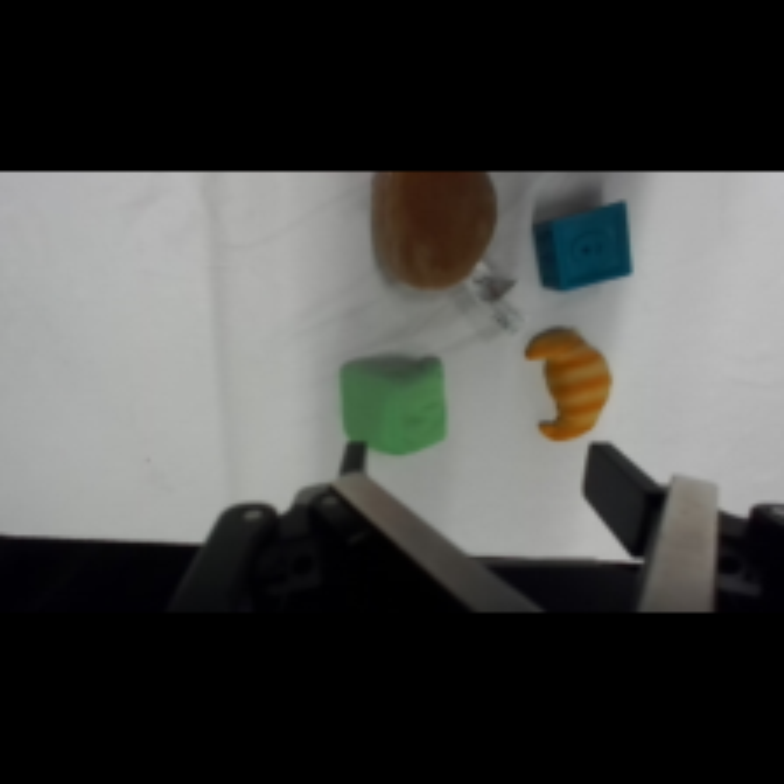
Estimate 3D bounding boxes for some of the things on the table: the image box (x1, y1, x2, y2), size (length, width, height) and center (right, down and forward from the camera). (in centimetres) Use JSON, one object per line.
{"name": "blue cube", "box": [536, 203, 634, 290], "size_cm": [6.1, 5.5, 5.3], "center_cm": [15.2, -11.7, 35.1]}
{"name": "green block", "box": [340, 357, 448, 455], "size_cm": [10.0, 8.3, 4.2], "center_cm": [0.2, 1.3, 40.0]}
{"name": "orange croissant toy", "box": [525, 329, 612, 441], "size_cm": [11.0, 6.6, 2.4], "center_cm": [16.9, -0.7, 40.1]}

